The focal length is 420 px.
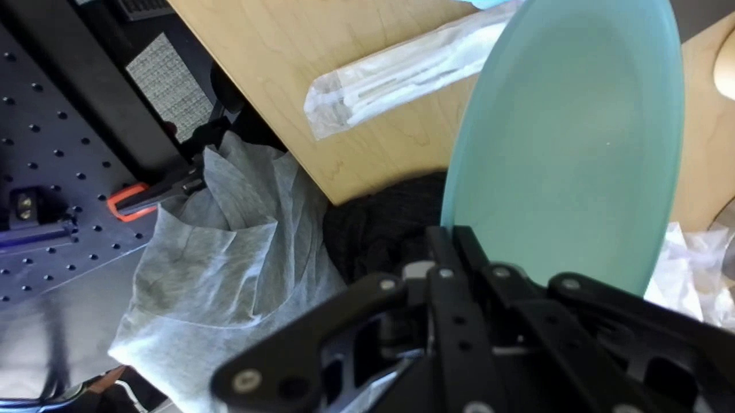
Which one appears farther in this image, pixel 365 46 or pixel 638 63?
pixel 365 46

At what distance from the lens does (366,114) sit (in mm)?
374

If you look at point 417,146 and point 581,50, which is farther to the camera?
point 417,146

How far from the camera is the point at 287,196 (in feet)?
1.25

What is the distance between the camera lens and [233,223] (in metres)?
0.32

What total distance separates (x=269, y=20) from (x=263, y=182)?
0.13 metres

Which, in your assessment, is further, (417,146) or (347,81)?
(417,146)

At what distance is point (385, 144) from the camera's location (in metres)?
0.40

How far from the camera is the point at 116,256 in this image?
17.08 inches

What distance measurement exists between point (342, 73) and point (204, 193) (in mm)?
151

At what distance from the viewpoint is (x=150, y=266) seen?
28.1 cm

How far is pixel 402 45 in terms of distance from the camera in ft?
1.15

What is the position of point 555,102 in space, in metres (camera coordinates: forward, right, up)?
(0.179, 0.078, 0.045)

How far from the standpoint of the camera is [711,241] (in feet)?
1.81

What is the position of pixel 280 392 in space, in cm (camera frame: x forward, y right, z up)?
(8.5, -1.8, -3.7)

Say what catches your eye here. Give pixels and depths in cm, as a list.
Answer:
- plate [574, 149]: 19.2 cm

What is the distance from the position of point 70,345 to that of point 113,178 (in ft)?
0.80

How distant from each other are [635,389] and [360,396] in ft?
0.21
